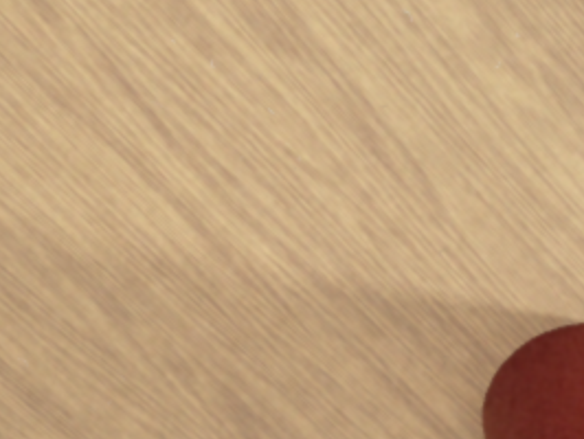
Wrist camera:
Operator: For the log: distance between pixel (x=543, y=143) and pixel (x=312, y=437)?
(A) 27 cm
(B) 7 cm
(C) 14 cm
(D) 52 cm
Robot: C
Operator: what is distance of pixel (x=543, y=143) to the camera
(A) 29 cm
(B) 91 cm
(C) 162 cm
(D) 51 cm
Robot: A
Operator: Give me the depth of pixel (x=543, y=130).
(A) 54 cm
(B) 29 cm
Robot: B
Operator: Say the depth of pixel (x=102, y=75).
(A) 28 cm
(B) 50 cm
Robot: A
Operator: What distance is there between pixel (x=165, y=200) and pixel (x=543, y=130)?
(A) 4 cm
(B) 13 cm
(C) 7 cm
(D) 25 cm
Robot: B
